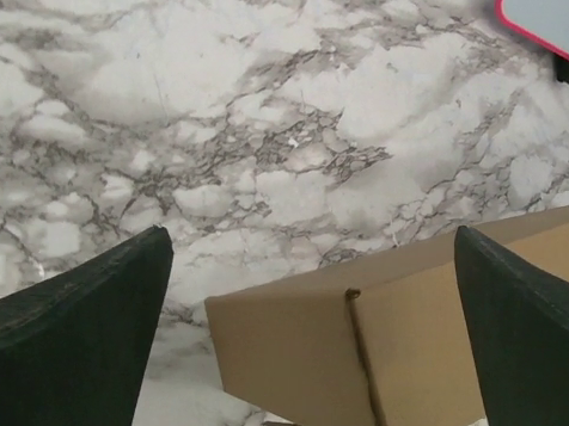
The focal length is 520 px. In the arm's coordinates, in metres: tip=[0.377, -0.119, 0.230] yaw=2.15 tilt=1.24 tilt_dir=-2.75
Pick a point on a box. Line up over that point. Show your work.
Box: pixel (343, 351)
Spot straight below the gripper: (161, 295)
Gap right in the image ≈ 0.036 m
Gap up in the image ≈ -0.031 m
Image right, in the arm's axes = (cos(yaw), sin(yaw)) = (cos(2.15), sin(2.15)) = (-0.547, 0.837)
Image up, in the arm's axes = (-sin(yaw), cos(yaw)) = (-0.837, -0.547)
Move = gap right × image right + gap up × image up = 0.036 × (-0.547, 0.837) + (-0.031) × (-0.837, -0.547) = (0.006, 0.047) m
Goal = tip + move = (0.377, -0.119) + (0.006, 0.047) = (0.383, -0.072) m
Distance to move = √(0.006² + 0.047²) = 0.047 m
Lined up before moving (within 0.02 m)? 0.047 ≥ 0.02, so no
